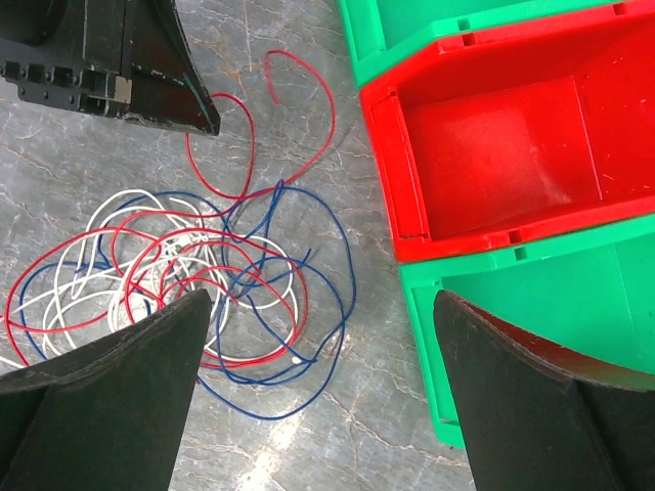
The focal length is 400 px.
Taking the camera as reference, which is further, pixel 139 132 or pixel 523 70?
pixel 139 132

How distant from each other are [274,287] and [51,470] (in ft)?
0.734

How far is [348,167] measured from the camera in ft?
0.967

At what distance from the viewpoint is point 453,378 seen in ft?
0.419

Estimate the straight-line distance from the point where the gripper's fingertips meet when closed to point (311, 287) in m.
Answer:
0.142

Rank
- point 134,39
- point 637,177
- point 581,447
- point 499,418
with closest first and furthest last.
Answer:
1. point 581,447
2. point 499,418
3. point 134,39
4. point 637,177

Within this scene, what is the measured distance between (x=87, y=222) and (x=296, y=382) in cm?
18.9

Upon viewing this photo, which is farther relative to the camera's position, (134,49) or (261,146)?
(261,146)

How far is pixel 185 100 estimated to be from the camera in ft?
0.717

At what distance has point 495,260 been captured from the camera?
216mm

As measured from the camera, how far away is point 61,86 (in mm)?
160

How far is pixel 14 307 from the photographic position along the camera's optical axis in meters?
0.282

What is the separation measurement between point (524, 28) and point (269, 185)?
0.606 feet

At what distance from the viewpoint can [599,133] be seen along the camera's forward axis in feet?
0.941

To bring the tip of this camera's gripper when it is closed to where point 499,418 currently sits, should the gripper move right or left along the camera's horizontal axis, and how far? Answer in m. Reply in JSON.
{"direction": "right", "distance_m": 0.044}

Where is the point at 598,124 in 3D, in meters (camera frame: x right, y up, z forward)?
(0.197, 0.088, 0.286)

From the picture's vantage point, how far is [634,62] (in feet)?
0.807

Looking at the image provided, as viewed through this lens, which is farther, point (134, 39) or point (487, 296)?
point (487, 296)

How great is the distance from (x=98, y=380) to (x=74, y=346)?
9.82 inches

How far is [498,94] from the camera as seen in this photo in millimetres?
296

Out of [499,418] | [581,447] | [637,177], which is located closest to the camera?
[581,447]

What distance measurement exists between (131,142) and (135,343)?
238 mm

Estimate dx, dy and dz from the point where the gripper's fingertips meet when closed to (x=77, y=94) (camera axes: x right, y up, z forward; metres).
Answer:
(-0.097, 0.081, 0.009)

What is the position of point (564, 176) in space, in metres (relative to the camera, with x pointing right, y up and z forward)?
(0.179, 0.053, 0.298)

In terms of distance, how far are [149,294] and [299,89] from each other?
0.604 feet

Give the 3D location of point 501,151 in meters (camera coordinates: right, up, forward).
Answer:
(0.132, 0.071, 0.297)

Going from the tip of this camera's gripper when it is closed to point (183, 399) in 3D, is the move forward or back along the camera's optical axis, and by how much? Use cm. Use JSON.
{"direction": "back", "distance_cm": 2.6}
